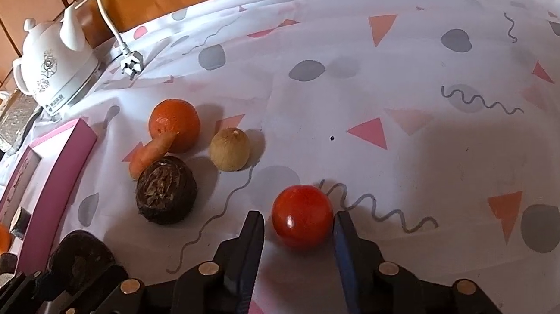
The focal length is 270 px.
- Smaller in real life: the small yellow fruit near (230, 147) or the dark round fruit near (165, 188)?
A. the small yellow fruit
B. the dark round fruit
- A.
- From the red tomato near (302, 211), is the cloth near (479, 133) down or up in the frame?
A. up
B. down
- A.
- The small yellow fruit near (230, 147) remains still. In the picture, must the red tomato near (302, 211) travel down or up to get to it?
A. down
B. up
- B.
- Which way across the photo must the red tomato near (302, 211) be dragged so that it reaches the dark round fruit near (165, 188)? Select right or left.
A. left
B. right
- A.
